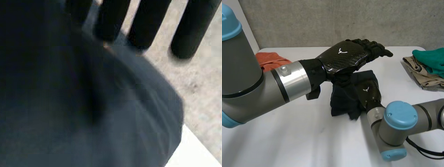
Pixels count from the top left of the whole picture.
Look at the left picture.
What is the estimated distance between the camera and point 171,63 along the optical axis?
639mm

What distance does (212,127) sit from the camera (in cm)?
62.0

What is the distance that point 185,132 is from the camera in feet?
1.894

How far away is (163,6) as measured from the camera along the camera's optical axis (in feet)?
0.454

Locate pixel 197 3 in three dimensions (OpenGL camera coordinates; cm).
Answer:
(4.0, 3.7, -12.5)

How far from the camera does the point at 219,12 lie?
0.602m

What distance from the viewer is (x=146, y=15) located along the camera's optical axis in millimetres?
141

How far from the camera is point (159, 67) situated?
0.645 metres

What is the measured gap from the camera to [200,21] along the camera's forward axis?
12.8 cm
